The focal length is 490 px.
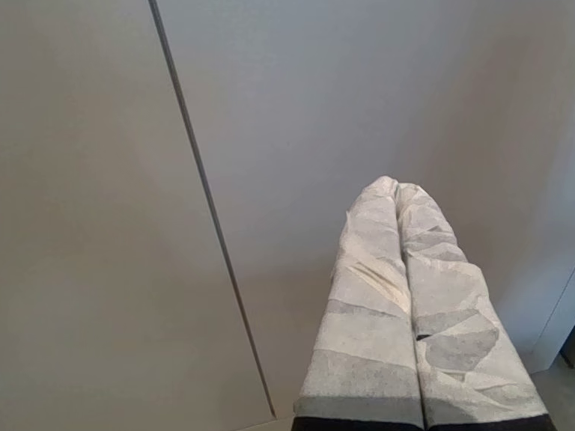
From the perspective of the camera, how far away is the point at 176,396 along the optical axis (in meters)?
0.670

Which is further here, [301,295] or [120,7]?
[301,295]

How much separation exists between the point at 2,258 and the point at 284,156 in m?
0.257

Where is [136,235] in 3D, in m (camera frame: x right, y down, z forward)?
(-0.134, 0.018, 0.459)

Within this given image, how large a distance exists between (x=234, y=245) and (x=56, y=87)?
0.209m

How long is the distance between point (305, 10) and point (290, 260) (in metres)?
0.263

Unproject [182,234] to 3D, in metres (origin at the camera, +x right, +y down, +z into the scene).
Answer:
(-0.096, 0.018, 0.470)

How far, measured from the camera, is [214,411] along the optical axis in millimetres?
720

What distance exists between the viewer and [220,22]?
34.1 cm

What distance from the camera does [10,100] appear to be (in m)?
0.356

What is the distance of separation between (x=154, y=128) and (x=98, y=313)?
0.234 meters

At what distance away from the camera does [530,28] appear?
0.383 m

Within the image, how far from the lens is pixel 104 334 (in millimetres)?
549

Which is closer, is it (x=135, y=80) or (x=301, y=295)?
(x=135, y=80)

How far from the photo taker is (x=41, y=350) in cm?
54.7

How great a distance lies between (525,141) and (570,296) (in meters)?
0.389

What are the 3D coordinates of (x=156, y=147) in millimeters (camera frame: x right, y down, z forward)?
(-101, -54, 400)

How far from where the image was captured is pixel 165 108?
1.242ft

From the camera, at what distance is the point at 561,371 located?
876 millimetres

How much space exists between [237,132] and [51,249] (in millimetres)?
198
